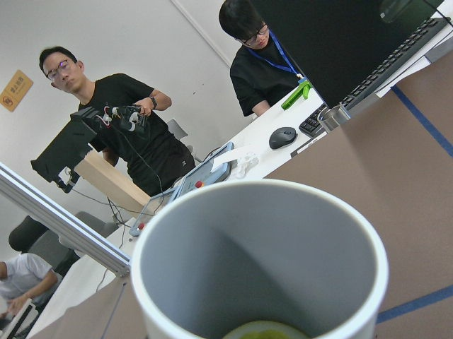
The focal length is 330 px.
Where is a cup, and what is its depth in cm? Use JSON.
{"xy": [236, 253], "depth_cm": 15.0}
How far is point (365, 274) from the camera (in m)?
0.111
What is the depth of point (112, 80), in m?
1.806
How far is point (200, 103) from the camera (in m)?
2.628
